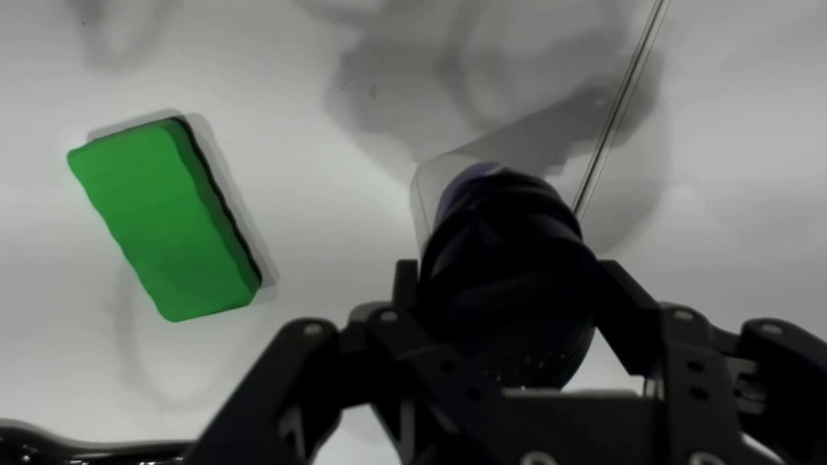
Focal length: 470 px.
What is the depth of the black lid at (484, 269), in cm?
15.6
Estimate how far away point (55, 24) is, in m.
0.217
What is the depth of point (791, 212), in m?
0.259
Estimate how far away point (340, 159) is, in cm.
24.5
